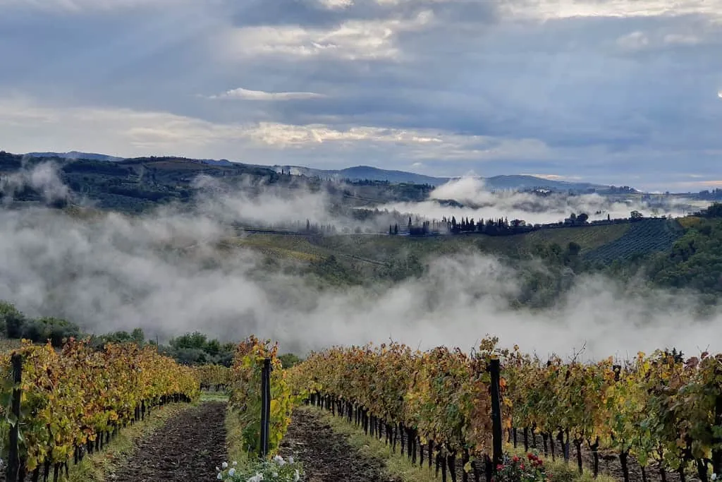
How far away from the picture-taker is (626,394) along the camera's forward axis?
1847 centimetres

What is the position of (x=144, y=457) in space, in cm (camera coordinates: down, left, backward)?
(761, 760, -2444)

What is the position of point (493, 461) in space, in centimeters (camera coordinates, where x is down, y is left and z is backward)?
(435, -262, -1369)

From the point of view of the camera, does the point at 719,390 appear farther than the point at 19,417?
No

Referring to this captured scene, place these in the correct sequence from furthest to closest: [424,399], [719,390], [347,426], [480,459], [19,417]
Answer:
[347,426], [480,459], [424,399], [19,417], [719,390]

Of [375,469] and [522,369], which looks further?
[522,369]

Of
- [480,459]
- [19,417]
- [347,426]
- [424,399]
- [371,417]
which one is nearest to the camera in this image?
[19,417]

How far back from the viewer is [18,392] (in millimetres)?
13883

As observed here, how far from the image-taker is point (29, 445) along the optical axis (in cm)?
1559

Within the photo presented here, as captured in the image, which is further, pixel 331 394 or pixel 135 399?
pixel 331 394

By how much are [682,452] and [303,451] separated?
566 inches

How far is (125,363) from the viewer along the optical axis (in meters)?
29.9

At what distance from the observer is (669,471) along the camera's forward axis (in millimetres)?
16828

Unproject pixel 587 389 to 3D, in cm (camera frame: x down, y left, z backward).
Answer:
(408, -624, -1914)

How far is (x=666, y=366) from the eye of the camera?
50.5 feet

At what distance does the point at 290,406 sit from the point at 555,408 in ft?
25.8

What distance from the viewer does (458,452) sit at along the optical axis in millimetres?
16312

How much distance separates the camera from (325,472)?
1975 cm

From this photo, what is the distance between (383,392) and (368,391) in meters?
2.12

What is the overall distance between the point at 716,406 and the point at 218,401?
62.4 meters

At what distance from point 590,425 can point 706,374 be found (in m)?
8.19

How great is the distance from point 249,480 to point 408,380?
10961 mm

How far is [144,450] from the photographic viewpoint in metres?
26.7
